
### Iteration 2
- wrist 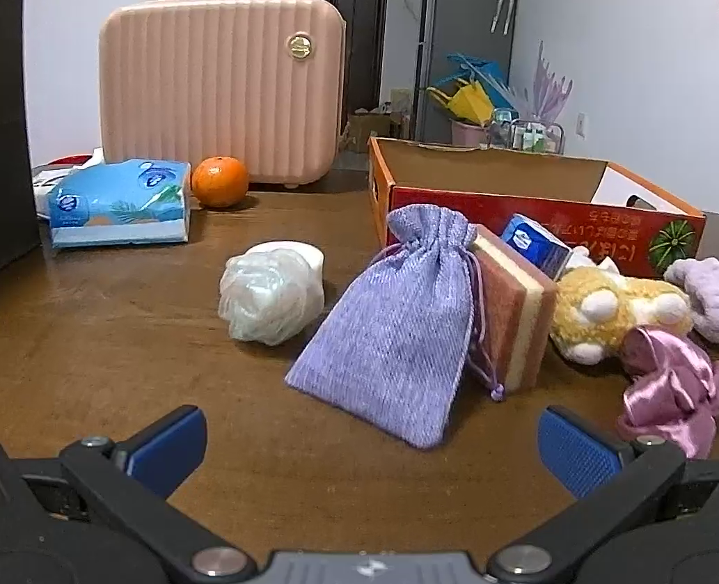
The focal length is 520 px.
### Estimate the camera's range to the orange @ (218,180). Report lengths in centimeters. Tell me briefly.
Maybe 53.7cm.


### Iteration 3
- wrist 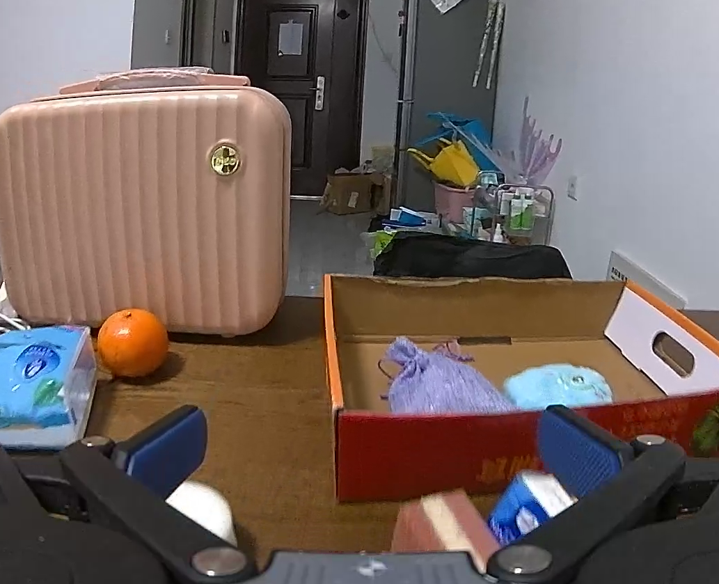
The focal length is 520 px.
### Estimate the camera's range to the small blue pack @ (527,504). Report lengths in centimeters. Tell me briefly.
Maybe 21.1cm.

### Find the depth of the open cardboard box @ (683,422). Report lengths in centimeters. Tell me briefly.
About 30.5cm.


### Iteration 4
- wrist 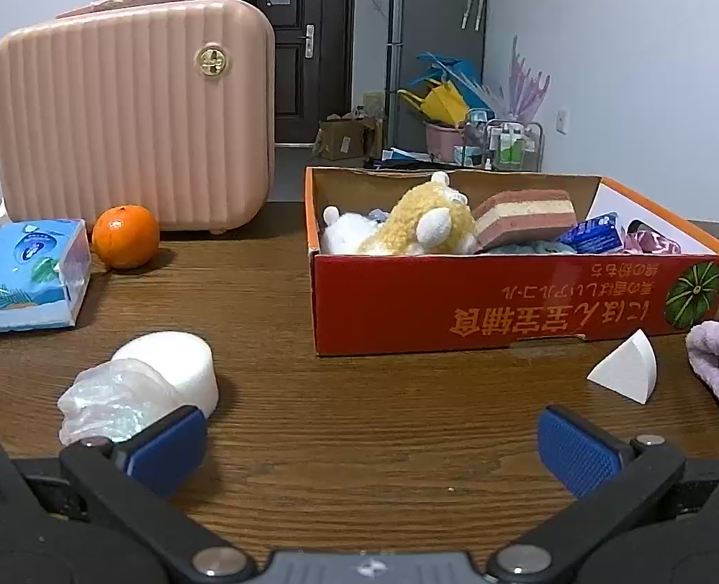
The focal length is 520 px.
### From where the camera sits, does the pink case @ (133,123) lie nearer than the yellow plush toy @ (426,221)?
No

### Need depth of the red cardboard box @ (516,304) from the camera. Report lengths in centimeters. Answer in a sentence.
The depth is 32.4cm.


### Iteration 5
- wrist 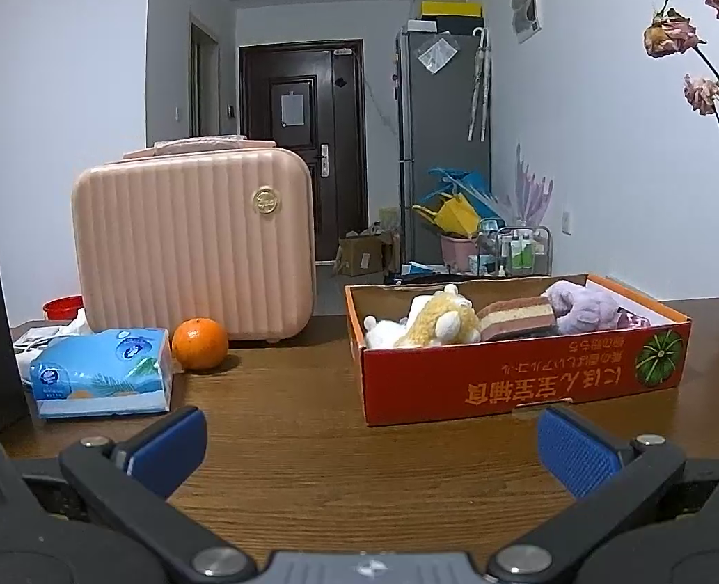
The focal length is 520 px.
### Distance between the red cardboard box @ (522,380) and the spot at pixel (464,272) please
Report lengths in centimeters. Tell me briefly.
About 242.7cm apart.

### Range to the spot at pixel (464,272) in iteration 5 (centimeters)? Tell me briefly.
281.1cm from the camera.

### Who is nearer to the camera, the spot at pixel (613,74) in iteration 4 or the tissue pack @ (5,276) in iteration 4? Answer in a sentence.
The tissue pack @ (5,276) in iteration 4 is in front.

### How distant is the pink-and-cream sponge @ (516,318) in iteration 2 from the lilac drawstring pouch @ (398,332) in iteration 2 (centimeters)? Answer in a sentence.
They're about 6.5cm apart.

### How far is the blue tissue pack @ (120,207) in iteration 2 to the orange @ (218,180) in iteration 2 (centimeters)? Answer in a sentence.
The distance is about 13.4cm.

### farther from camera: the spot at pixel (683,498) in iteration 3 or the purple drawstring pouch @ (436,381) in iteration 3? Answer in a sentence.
I think the purple drawstring pouch @ (436,381) in iteration 3.

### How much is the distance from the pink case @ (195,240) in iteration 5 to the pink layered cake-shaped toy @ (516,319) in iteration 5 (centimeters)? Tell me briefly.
Roughly 37.2cm in a straight line.

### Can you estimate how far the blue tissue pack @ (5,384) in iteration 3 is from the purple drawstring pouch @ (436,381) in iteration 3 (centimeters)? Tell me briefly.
About 31.0cm.

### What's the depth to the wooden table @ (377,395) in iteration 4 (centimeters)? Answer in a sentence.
The depth is 29.8cm.

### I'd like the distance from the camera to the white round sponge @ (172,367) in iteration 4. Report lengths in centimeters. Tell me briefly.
Estimated at 25.8cm.

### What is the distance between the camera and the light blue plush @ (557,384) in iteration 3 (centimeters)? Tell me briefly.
Maybe 36.7cm.

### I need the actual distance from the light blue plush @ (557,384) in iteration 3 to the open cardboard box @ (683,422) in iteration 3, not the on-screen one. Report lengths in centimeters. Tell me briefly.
Roughly 10.2cm in a straight line.

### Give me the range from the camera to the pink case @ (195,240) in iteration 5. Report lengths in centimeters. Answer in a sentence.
It's about 59.2cm away.

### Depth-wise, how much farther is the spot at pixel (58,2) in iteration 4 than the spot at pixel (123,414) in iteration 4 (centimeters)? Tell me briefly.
Close to 189.4cm.

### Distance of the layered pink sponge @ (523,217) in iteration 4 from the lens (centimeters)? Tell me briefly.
Depth: 37.8cm.

